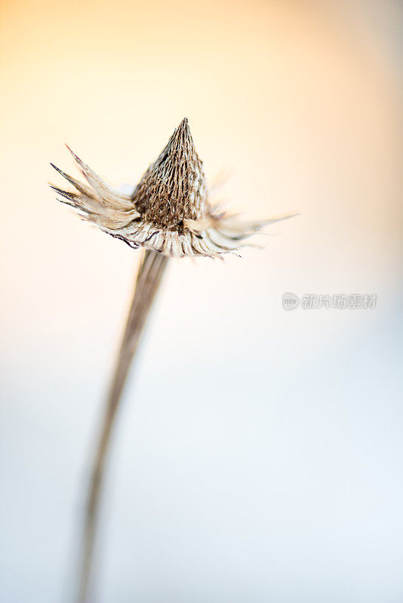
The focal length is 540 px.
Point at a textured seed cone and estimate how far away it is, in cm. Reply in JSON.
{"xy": [162, 206], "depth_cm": 6.7}
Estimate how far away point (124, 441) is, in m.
0.071
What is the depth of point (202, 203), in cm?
6.8
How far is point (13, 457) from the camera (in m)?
0.070
